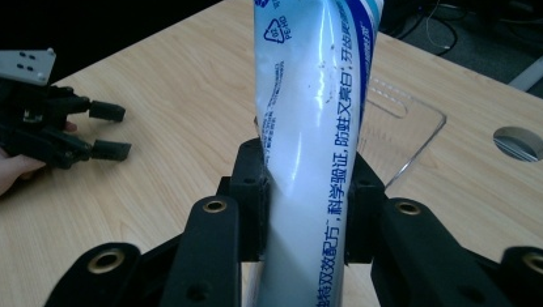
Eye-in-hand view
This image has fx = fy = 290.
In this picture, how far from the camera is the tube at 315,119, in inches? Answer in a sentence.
The camera is separated from the tube at 315,119 by 2.8 in.
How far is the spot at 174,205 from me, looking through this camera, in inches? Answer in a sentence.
The distance between the lens and the spot at 174,205 is 12.0 in.
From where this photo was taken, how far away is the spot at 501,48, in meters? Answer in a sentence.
Looking through the camera, the spot at 501,48 is about 1.359 m away.
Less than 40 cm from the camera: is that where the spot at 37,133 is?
yes
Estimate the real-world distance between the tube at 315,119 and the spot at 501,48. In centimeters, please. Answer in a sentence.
The tube at 315,119 and the spot at 501,48 sit about 176.3 cm from each other.
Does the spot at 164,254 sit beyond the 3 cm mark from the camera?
yes
